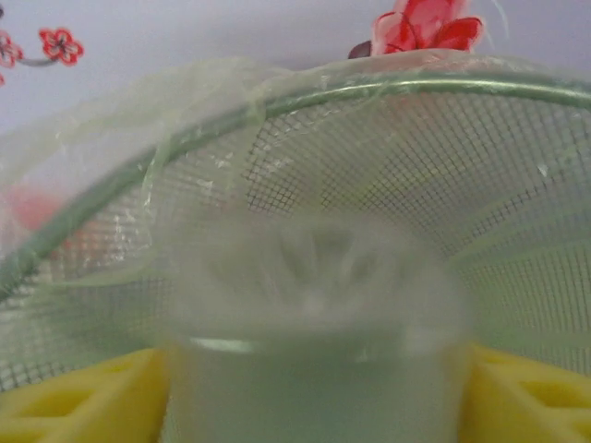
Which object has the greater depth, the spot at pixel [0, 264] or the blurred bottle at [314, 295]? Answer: The blurred bottle at [314, 295].
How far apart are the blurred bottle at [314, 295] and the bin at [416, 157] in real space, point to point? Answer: 0.071m.
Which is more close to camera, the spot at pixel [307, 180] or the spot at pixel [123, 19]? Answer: The spot at pixel [307, 180].
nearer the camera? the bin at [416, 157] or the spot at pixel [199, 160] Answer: The spot at pixel [199, 160].
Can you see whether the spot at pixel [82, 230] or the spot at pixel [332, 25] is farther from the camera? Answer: The spot at pixel [332, 25].
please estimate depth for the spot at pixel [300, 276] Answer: 0.136m.
